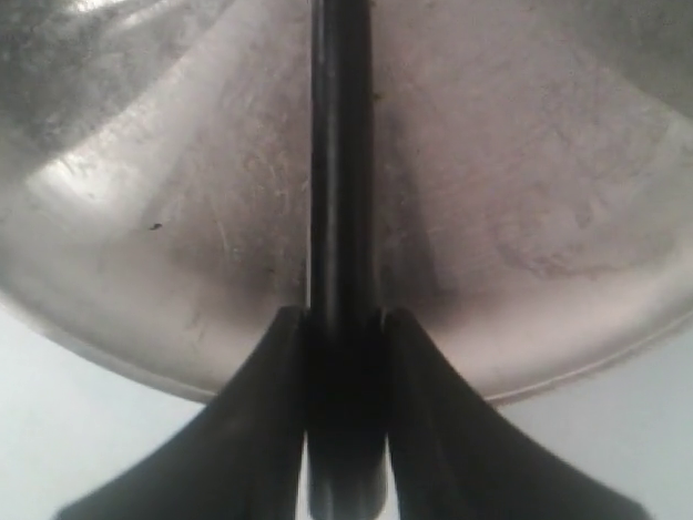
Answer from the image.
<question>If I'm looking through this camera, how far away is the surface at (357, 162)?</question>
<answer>about 4.7 in</answer>
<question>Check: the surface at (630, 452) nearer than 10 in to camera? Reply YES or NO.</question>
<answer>YES</answer>
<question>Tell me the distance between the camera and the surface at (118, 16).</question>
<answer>about 5.0 in</answer>
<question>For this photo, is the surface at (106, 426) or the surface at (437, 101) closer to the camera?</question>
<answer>the surface at (437, 101)</answer>
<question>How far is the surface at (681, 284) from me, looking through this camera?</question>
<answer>about 5.3 in</answer>
